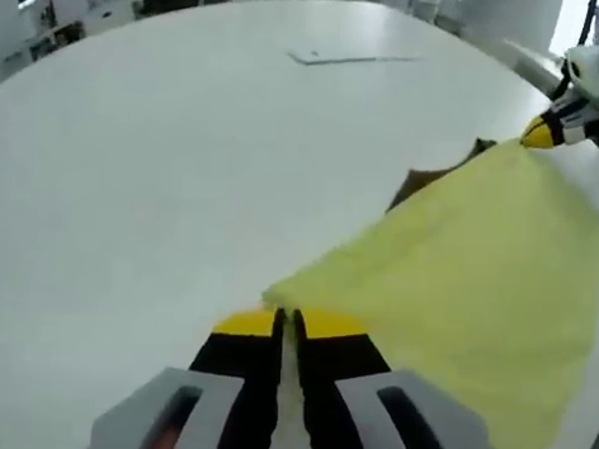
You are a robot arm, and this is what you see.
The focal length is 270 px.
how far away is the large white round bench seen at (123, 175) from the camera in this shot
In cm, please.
I'd say 17.4 cm.
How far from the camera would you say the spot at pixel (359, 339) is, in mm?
The camera is 89 mm from the spot at pixel (359, 339).
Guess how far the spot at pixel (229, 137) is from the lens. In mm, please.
Depth: 207 mm.
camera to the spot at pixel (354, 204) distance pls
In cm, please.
17.7 cm.
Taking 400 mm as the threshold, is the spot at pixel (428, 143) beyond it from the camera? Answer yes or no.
no
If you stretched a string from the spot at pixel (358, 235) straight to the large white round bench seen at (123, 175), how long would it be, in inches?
I'd say 7.0 in.
